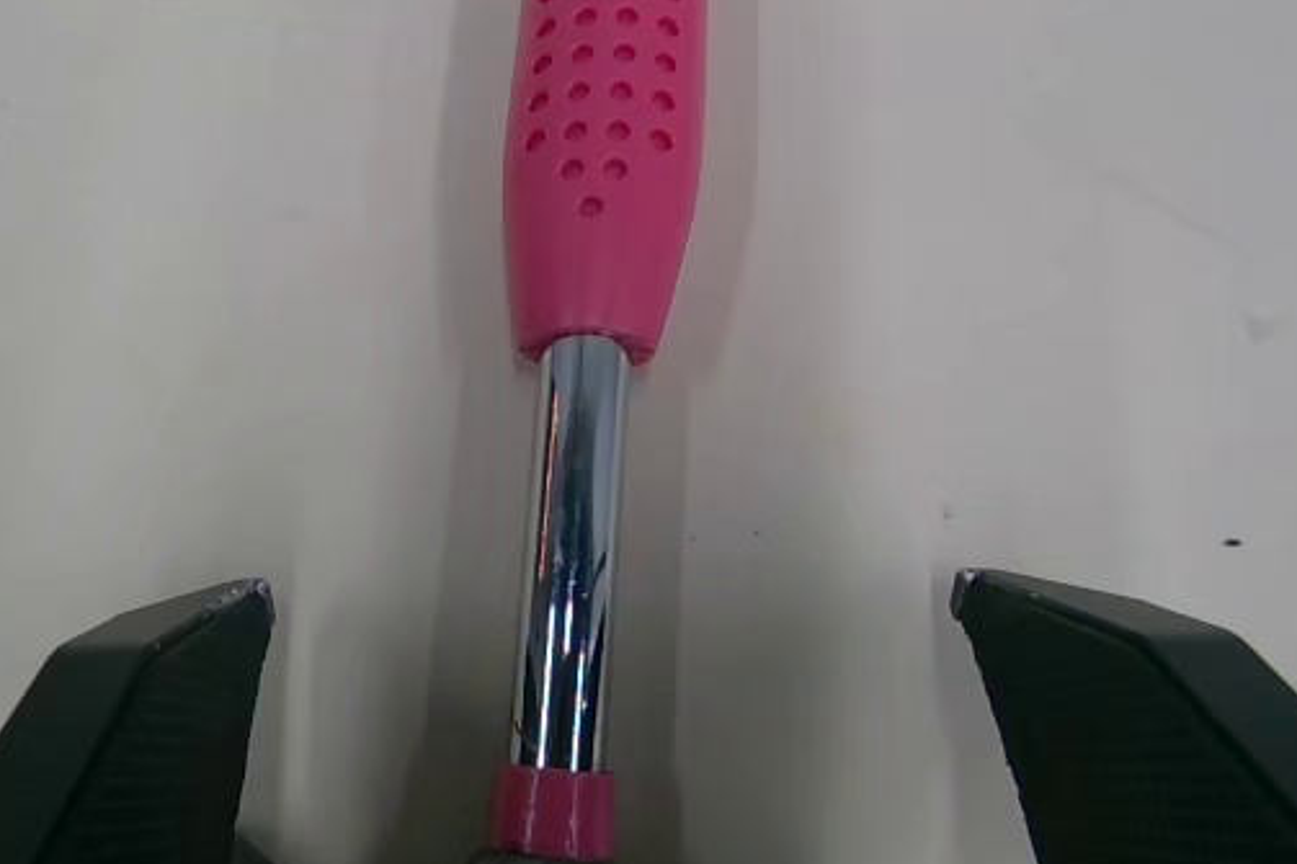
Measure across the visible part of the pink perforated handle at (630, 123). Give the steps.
Real size ≈ 2.1 cm
Opposite edges: (510, 118), (703, 127)
Size in the image = √((703 - 510)² + (127 - 118)²) = 193 px
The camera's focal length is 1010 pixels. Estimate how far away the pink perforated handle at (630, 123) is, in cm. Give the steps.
Depth = focal length × real size / size in the image = 1010 × 2.1 / 193 = 11.0 cm
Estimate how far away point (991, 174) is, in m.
0.116
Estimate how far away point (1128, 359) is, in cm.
10.9
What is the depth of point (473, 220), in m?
0.119
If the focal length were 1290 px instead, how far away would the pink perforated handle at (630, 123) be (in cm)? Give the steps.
Depth = focal length × real size / size in the image = 1290 × 2.1 / 193 = 14.0 cm
